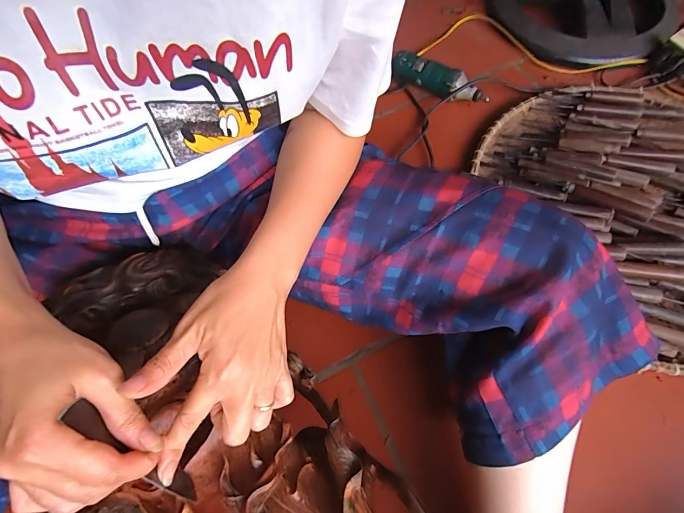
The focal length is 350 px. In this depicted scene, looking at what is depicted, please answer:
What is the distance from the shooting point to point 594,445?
470mm

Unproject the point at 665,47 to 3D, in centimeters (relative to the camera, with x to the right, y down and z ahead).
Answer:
(67.2, -43.2, 70.6)

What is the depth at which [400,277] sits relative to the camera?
0.35 metres

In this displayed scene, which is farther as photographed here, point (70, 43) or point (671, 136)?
point (671, 136)

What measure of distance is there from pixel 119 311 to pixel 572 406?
417mm

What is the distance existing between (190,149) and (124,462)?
0.712 ft

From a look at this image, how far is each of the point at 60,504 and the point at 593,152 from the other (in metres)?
0.78

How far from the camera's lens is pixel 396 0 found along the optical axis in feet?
0.78

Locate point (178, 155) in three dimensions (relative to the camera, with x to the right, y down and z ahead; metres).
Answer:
(-0.128, -0.079, 0.277)

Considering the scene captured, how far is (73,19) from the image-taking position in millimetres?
197

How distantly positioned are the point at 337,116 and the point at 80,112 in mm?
192

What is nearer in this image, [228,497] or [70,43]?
[70,43]

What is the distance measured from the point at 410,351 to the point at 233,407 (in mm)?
295

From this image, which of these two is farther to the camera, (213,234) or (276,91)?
(213,234)

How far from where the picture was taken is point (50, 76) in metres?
0.20

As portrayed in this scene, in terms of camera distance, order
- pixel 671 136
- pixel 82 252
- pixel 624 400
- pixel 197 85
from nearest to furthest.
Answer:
pixel 197 85 < pixel 82 252 < pixel 624 400 < pixel 671 136

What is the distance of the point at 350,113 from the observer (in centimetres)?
31.0

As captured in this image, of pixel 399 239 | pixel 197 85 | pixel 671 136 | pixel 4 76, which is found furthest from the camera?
pixel 671 136

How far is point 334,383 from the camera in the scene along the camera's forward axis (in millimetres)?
496

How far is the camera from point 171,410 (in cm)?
29.3

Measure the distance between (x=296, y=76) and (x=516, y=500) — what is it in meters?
0.40

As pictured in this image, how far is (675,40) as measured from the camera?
2.276ft

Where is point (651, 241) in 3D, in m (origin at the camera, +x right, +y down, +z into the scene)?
(0.461, -0.022, 0.507)
